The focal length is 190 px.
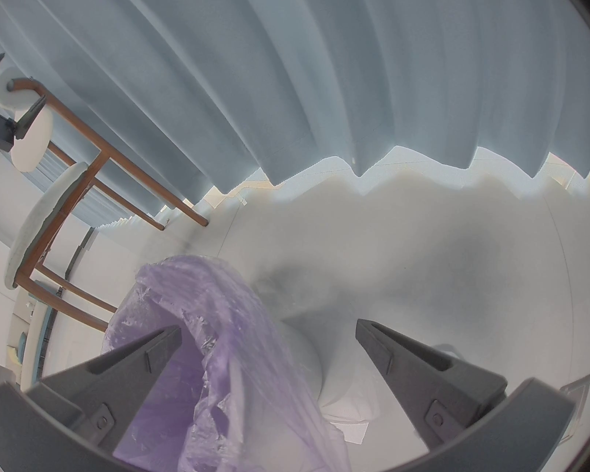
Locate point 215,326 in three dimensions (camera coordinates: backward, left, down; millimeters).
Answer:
(-110, 51, 60)

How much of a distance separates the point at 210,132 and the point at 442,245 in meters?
0.589

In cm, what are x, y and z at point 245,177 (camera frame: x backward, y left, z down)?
(-58.3, 15.8, -18.7)

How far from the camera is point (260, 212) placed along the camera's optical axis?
534mm

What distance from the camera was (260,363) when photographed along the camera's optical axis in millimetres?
101

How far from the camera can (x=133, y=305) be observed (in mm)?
170

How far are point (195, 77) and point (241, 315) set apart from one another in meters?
0.412

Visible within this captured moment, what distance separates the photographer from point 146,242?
0.774m

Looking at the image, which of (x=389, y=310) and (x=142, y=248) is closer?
(x=389, y=310)

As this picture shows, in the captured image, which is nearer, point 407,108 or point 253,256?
point 407,108

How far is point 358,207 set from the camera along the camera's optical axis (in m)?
0.405

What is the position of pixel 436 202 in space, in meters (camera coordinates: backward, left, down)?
(-0.331, -0.282, -0.065)

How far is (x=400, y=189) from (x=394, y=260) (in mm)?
165

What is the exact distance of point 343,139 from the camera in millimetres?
360

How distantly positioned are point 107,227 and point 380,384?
2596mm

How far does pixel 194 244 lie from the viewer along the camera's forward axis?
591 mm

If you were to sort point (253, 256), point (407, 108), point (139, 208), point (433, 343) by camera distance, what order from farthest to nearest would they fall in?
point (139, 208), point (253, 256), point (407, 108), point (433, 343)

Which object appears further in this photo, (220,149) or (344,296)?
(220,149)

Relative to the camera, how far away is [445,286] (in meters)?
0.257

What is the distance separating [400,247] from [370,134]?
0.223 m

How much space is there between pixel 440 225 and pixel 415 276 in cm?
11.1

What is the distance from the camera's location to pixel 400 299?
28.0 centimetres

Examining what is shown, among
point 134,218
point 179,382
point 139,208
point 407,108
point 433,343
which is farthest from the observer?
point 134,218
